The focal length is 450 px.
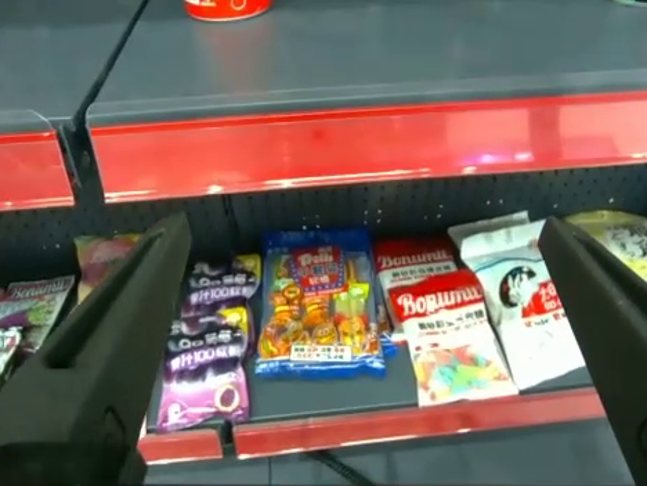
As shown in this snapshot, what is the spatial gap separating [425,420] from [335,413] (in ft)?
0.360

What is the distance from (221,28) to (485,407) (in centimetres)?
49.4

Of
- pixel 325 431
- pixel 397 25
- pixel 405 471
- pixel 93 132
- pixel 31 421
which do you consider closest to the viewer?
pixel 31 421

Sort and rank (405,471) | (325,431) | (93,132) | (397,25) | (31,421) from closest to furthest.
(31,421)
(93,132)
(397,25)
(325,431)
(405,471)

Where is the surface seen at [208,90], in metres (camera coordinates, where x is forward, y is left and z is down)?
(0.252, 0.064, -0.083)

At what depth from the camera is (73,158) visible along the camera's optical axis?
251 millimetres

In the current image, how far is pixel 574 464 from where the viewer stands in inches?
33.05

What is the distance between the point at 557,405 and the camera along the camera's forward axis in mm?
551

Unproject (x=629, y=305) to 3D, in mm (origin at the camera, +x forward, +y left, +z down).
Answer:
(91, -62, 13)

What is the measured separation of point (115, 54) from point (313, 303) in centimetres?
38.4

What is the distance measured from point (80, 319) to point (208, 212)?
591 mm

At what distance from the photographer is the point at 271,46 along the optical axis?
0.963 feet

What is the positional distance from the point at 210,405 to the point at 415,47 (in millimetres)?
443

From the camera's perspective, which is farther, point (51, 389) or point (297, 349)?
point (297, 349)

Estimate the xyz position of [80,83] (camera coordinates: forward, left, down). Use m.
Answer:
(0.270, 0.143, -0.093)

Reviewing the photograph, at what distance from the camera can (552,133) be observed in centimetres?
25.0

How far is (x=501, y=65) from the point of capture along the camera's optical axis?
0.261 m

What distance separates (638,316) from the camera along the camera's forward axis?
8.8cm

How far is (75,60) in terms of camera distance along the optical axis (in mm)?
295

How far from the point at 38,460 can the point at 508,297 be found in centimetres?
59.8

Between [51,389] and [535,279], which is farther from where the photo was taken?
[535,279]

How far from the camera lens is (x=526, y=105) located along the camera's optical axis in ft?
0.799

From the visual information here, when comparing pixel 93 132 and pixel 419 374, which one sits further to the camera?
pixel 419 374
